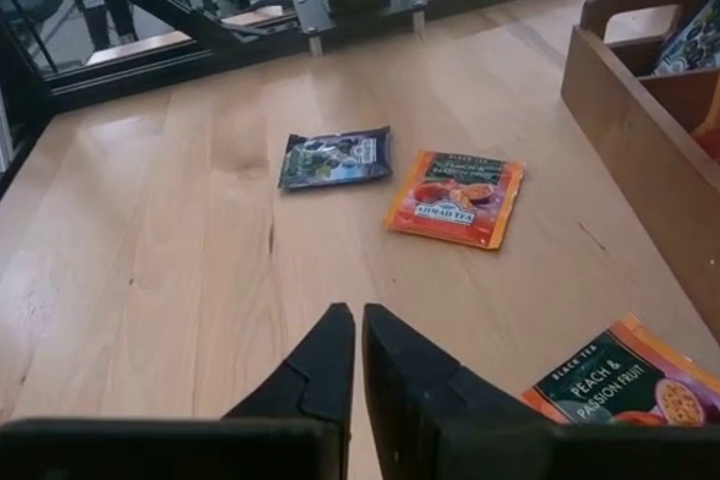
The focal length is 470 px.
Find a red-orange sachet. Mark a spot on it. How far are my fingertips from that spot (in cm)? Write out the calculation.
Where the fingertips would meet: pixel (354, 337), depth ~ 10.9 cm
Red-orange sachet: pixel (454, 200), depth ~ 26.9 cm
Forward = object depth - fingertip depth = 26.9 - 10.9 = 16.0 cm
Right of the fingertips ~ 7.3 cm
Down from the fingertips ~ -5.1 cm
Total distance = sqrt(forward**2 + right**2 + down**2) = sqrt(16.0**2 + 7.3**2 + (-5.1)**2) = 18.3 cm
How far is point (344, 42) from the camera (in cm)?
48.4
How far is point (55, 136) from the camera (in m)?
0.469
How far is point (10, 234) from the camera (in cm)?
35.0
